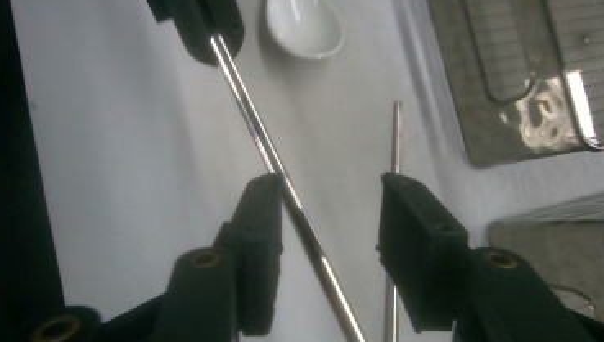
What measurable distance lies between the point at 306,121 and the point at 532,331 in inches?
6.59

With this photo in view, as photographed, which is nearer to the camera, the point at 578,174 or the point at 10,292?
the point at 10,292

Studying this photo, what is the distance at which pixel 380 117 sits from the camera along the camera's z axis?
0.722 feet

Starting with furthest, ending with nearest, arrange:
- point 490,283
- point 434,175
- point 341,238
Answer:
point 434,175
point 341,238
point 490,283

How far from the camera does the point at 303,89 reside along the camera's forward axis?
20.9 centimetres

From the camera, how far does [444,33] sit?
0.743ft

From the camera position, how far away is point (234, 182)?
192mm

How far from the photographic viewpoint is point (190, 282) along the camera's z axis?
6.2cm

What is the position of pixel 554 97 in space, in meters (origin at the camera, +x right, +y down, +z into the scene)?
(0.118, -0.035, 0.167)

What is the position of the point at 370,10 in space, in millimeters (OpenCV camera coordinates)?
(44, -102, 227)

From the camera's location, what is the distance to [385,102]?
22.2 centimetres

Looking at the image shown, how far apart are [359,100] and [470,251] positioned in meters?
0.158

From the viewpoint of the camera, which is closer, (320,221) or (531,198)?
(320,221)

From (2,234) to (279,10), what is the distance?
0.185 metres

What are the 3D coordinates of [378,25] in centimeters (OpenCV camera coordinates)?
(4.9, -9.3, 22.8)

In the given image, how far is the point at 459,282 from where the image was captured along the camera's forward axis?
7.3 centimetres

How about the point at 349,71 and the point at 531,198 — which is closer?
the point at 349,71

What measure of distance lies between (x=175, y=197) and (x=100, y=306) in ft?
0.205

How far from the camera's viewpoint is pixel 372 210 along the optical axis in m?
0.212

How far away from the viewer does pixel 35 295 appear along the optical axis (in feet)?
0.556

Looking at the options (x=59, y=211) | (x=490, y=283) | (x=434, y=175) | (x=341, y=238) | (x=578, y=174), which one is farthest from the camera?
(x=578, y=174)

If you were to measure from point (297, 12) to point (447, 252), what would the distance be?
182mm
